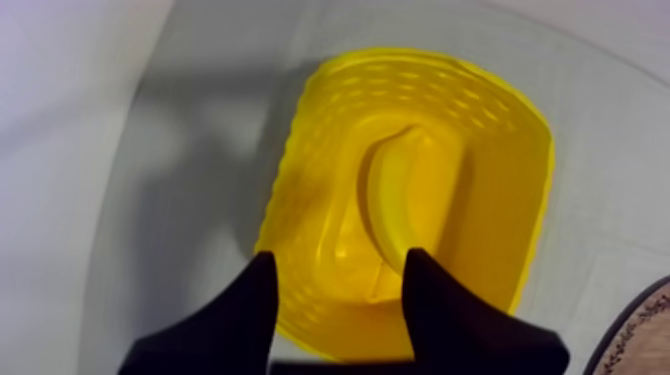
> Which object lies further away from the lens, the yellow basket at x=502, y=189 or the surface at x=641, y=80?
the surface at x=641, y=80
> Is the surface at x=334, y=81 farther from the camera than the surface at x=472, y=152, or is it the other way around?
the surface at x=472, y=152
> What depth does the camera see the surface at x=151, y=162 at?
39 centimetres
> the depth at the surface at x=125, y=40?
36 centimetres
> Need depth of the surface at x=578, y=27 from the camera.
36 centimetres
